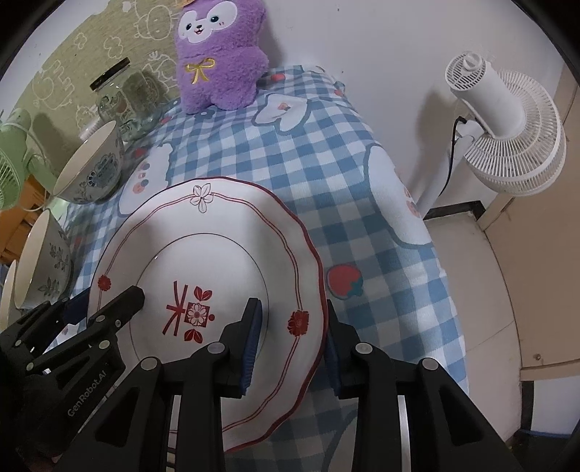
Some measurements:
Depth to the surface at (429, 151), please.
Options: 0.521 metres | 0.241 metres
0.521 metres
how far the surface at (429, 243) from the surface at (324, 380)
Options: 0.028 metres | 0.014 metres | 0.115 metres | 0.056 metres
0.115 metres
Ranking the surface at (362, 193) and the surface at (273, 150) by distance from the camera, which comes out farther?
Options: the surface at (273, 150) | the surface at (362, 193)
the surface at (273, 150)
Is it the surface at (324, 380) or the surface at (290, 188) that's farther from the camera?
Options: the surface at (290, 188) | the surface at (324, 380)
the surface at (290, 188)
Judging from the image, how far is the surface at (273, 150) from the surface at (290, 188)?
Options: 0.025 metres | 0.006 metres | 0.012 metres | 0.051 metres
0.051 metres
